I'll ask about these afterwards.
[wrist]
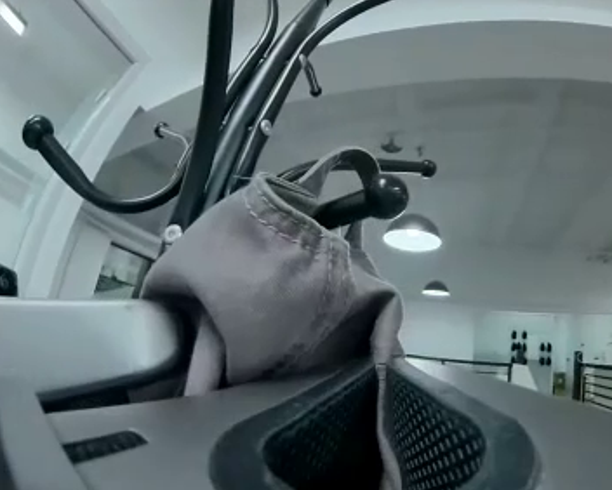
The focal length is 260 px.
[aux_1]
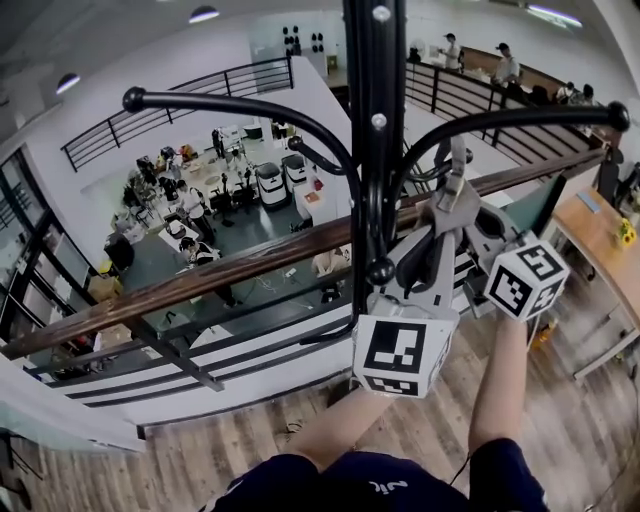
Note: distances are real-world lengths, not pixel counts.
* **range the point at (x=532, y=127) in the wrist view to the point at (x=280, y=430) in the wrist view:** 10 feet
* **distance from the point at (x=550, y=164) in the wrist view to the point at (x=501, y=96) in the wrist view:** 4 feet
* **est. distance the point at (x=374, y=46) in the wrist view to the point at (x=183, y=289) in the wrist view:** 3 feet
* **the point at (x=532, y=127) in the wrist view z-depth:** 6 feet
